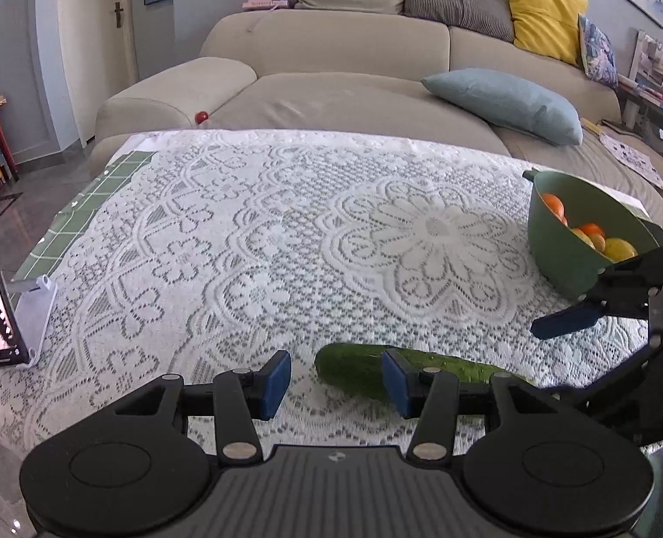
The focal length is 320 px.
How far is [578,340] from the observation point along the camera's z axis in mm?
246

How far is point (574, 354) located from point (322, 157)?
0.424 m

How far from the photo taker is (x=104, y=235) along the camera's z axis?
0.331m

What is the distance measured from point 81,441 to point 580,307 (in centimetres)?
26.0

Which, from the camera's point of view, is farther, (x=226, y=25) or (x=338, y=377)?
(x=226, y=25)

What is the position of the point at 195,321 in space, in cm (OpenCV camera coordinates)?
(-11.3, 4.3, 25.0)

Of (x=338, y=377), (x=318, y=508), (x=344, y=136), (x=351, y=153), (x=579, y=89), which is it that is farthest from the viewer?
(x=579, y=89)

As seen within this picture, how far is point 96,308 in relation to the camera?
25.1cm

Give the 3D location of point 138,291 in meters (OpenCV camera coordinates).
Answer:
(-0.185, 0.020, 0.271)

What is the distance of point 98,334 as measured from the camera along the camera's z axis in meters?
0.231

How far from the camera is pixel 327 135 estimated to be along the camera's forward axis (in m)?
0.550

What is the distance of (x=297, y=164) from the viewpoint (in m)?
0.454

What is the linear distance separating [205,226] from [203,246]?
3.4cm

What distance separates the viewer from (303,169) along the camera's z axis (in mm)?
443

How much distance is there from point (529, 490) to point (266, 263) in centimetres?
28.4

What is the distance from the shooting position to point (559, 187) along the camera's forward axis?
33.5 centimetres

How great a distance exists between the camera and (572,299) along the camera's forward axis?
272 mm

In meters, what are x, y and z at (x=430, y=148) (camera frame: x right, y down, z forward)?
(0.175, -0.215, 0.532)

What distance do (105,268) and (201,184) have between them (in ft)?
0.597

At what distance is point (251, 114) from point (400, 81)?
1.730 feet

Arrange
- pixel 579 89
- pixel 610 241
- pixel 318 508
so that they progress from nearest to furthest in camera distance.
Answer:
pixel 318 508, pixel 610 241, pixel 579 89

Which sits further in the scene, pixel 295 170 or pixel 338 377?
pixel 295 170

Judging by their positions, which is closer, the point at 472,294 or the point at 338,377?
the point at 338,377
